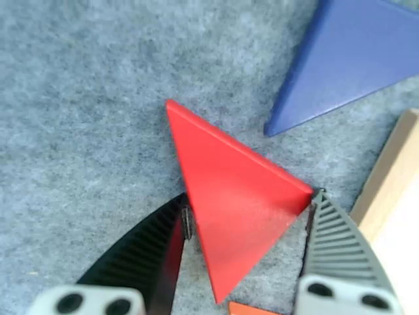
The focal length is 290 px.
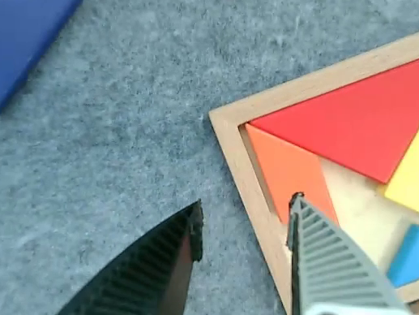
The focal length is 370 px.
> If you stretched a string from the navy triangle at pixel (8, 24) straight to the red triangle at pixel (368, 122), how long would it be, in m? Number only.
0.155
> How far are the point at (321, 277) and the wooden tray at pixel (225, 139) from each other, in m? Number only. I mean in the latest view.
0.084
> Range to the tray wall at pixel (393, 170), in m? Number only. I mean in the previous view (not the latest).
0.103
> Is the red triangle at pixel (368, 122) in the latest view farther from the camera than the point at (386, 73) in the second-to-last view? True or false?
True.
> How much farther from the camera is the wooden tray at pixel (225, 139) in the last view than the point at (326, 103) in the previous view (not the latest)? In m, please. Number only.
0.070
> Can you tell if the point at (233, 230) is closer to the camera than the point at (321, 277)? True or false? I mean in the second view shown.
False.
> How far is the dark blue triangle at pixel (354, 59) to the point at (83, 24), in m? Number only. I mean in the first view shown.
0.080
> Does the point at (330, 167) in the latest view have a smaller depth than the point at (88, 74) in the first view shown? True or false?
False.
